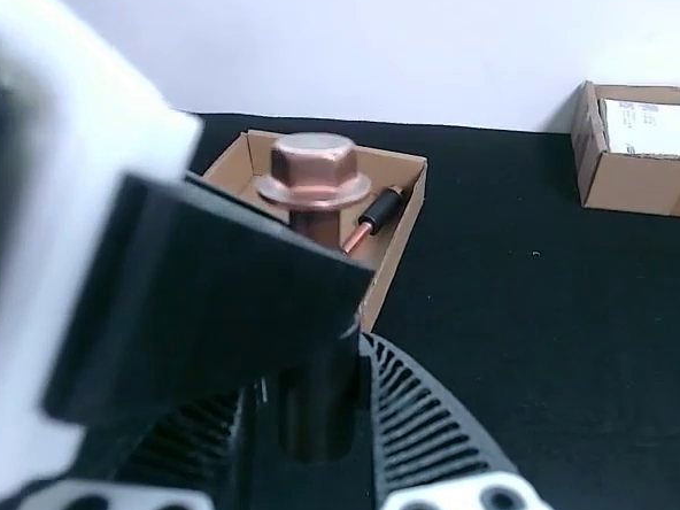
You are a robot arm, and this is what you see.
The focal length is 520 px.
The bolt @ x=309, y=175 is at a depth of 9.8 cm.
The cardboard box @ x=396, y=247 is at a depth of 36.7 cm.
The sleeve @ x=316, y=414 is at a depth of 12.0 cm.
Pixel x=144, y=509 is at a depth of 7.3 cm.
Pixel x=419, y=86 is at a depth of 48.0 cm.
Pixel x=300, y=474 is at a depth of 27.3 cm.
